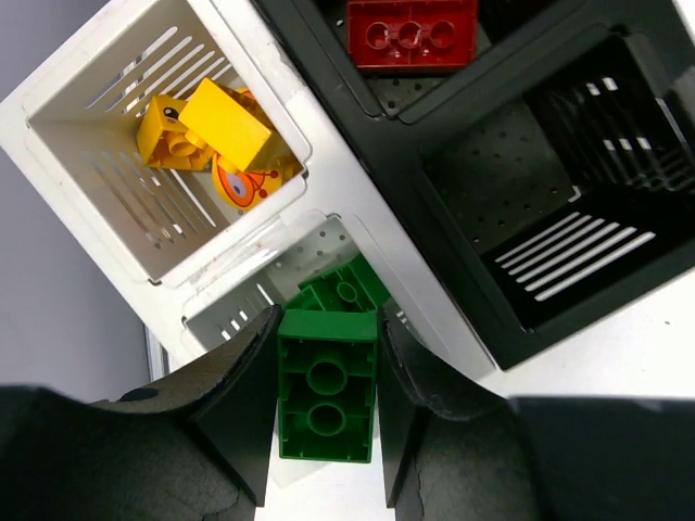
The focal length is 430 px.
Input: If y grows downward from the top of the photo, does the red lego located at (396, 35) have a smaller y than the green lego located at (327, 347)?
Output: yes
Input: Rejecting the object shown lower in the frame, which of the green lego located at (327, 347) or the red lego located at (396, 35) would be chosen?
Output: the red lego
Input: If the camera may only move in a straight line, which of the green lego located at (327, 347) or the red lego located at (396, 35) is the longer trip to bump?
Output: the red lego
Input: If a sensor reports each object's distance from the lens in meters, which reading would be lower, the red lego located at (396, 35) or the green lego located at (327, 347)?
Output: the green lego
